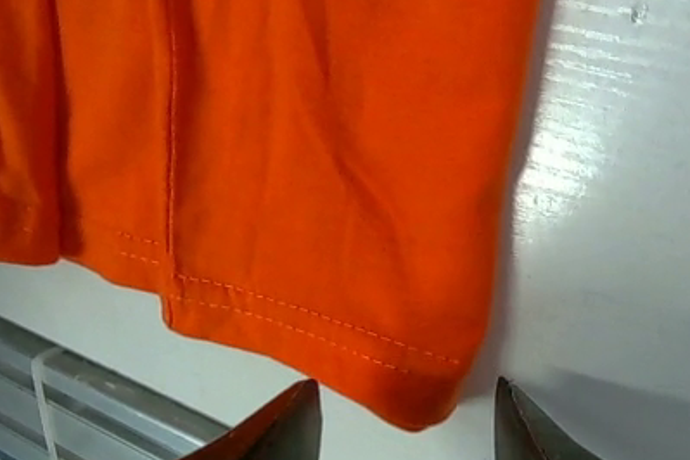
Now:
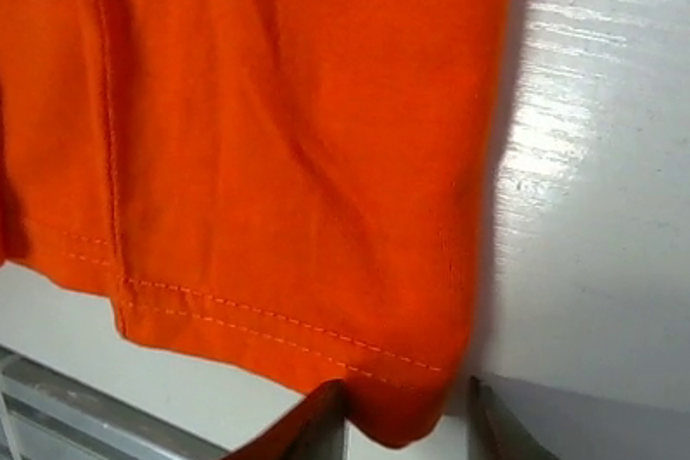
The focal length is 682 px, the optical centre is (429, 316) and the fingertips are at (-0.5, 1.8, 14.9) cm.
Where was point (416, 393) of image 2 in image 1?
[435, 385]
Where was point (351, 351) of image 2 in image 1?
[377, 346]
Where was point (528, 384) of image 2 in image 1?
[540, 379]
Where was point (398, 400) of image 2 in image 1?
[418, 391]
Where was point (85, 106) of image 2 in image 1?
[149, 119]
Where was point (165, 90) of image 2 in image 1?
[223, 107]
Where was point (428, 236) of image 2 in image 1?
[452, 242]
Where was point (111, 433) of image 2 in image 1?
[144, 422]
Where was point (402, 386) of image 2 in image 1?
[422, 378]
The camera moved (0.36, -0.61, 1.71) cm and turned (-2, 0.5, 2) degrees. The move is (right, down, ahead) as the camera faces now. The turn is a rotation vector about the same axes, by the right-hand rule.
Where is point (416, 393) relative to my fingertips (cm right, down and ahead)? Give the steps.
In image 1: (435, 385)
Lens distortion: small
Corrected for the turn = (435, 385) rotated by (2, -0.5, -2) degrees = (431, 361)
Parallax in y = 361 − 393 = -32 px
Pixels from centre = 361 − 316 = 45 px
Depth = (focal length × move down − pixels from centre × move ahead) / parallax = (682 × (-0.61) − 45 × 1.71) / (-32) = (-416.02 − 76.95) / (-32) = -492.97 / (-32) = 15.4 cm
Right of the camera = (x − centre x) × depth / focal length = (416 − 429) × 15.4 / 682 = -0.3 cm
Down from the camera = (y − centre y) × depth / focal length = (393 − 316) × 15.4 / 682 = 1.7 cm
From the fingertips = (right, down, depth) − fingertips = (-0.3, 1.7, 15.4) − (-0.5, 1.8, 14.9) = (0.2, -0.1, 0.5) cm
Would closing now pinch that exact spot? yes
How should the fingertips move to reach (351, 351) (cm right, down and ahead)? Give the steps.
In image 1: (377, 346)
Lens distortion: small
Corrected for the turn = (377, 346) rotated by (2, -0.5, -2) degrees = (372, 324)
Parallax in y = 324 − 351 = -27 px
Pixels from centre = 324 − 316 = 8 px
Depth = (focal length × move down − pixels from centre × move ahead) / parallax = (682 × (-0.61) − 8 × 1.71) / (-27) = (-416.02 − 13.68) / (-27) = -429.7 / (-27) = 15.9 cm
Right of the camera = (x − centre x) × depth / focal length = (351 − 429) × 15.9 / 682 = -1.8 cm
Down from the camera = (y − centre y) × depth / focal length = (351 − 316) × 15.9 / 682 = 0.8 cm
From the fingertips = (right, down, depth) − fingertips = (-1.8, 0.8, 15.9) − (-0.5, 1.8, 14.9) = (-1.3, -1.0, 1.0) cm
Would closing now pinch that exact spot? maybe
